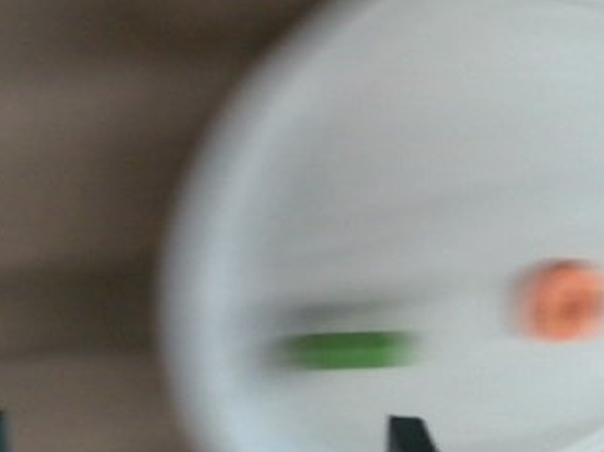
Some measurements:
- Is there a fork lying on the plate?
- No, there isn't.
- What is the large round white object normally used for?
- Holding or serving food.
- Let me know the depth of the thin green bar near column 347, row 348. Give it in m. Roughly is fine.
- 0.22 meters
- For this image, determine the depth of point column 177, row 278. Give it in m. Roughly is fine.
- 0.21 meters
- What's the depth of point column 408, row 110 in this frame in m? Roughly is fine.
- 0.20 meters
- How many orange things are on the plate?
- There is one orange thing on the plate.
